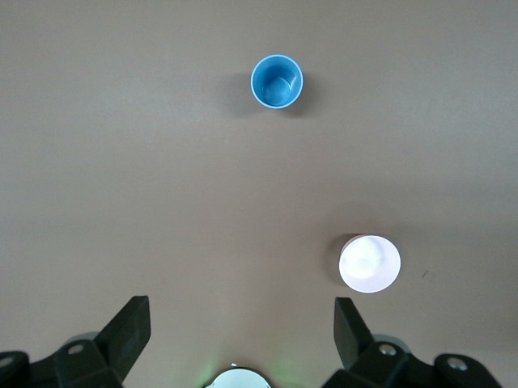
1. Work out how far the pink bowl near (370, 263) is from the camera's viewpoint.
636 mm.
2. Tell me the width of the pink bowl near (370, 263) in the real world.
124 mm.
